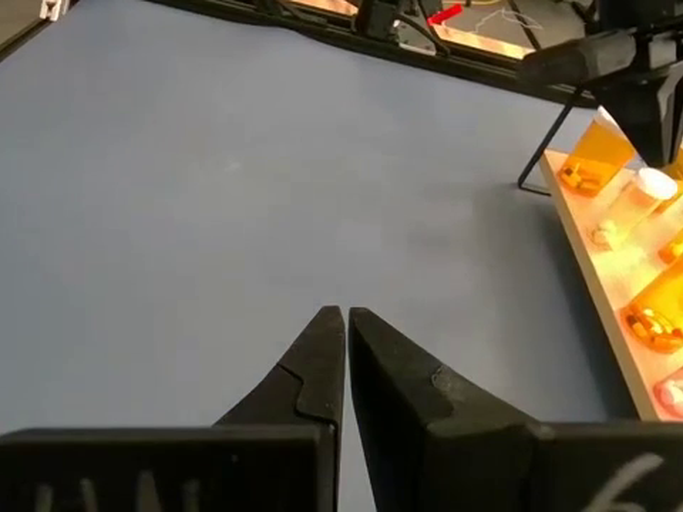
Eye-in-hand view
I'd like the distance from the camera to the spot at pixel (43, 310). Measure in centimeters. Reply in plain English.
From the viewpoint of this photo, the spot at pixel (43, 310) is 26.0 cm away.
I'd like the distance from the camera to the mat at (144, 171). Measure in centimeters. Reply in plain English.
From the viewpoint of this photo, the mat at (144, 171) is 36.0 cm away.
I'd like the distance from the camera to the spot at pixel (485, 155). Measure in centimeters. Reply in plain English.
From the viewpoint of this photo, the spot at pixel (485, 155) is 50.4 cm away.
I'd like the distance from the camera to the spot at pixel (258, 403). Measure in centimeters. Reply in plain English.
From the viewpoint of this photo, the spot at pixel (258, 403) is 6.3 cm away.
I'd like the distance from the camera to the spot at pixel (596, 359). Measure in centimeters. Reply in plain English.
From the viewpoint of this photo, the spot at pixel (596, 359) is 34.5 cm away.
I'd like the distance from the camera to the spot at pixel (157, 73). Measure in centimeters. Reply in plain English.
From the viewpoint of this photo, the spot at pixel (157, 73) is 46.2 cm away.
